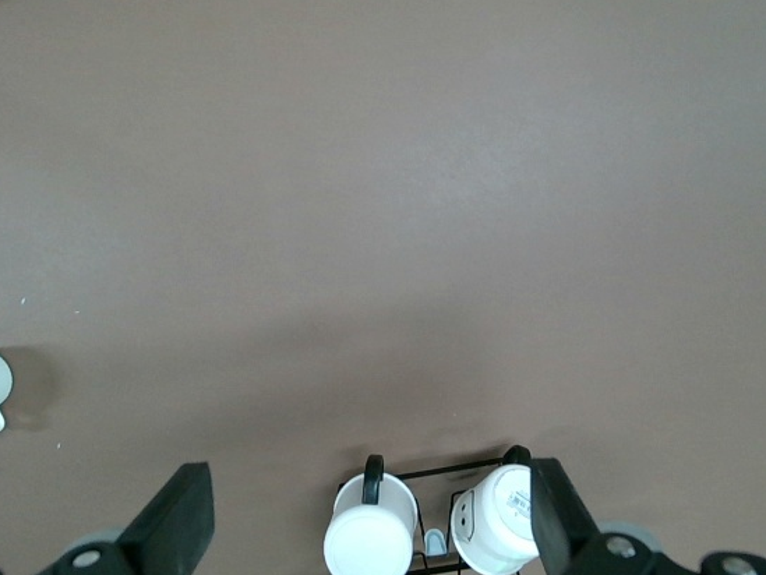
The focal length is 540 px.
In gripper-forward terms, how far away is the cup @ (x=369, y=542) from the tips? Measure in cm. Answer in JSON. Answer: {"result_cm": 32}
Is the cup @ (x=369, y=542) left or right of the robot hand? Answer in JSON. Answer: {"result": "left"}
